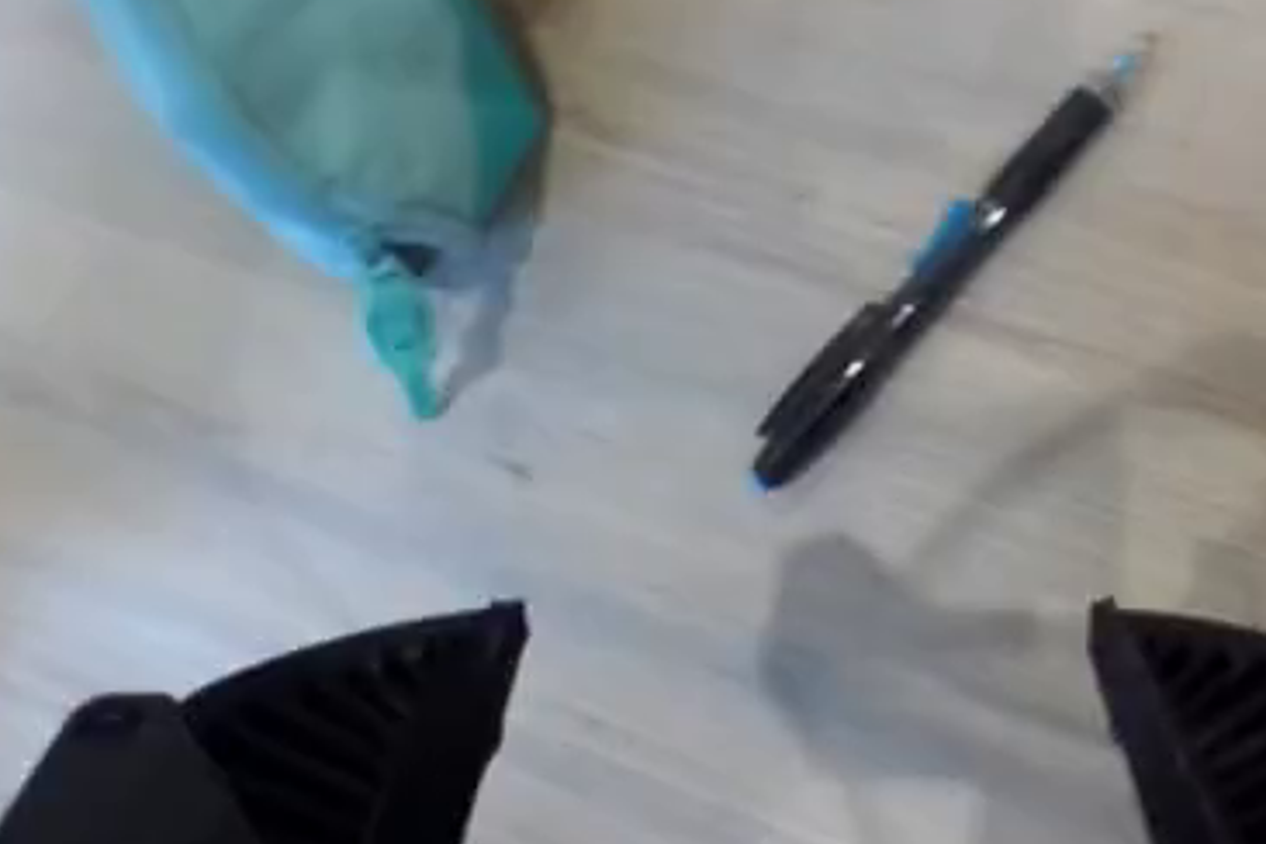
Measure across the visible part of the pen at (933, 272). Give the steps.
Real size ≈ 13.9 cm
Endpoints: (754, 481), (1119, 56)
Size in the image = √((1119 - 754)² + (481 - 56)²) = 560 px
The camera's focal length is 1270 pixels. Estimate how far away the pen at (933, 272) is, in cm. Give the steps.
Distance = focal length × real size / size in the image = 1270 × 13.9 / 560 = 31.5 cm
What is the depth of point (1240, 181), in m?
0.30
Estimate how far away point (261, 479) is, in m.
0.38
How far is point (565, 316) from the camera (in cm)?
35.3
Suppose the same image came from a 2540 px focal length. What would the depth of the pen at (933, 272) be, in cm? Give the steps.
Distance = focal length × real size / size in the image = 2540 × 13.9 / 560 = 63.0 cm
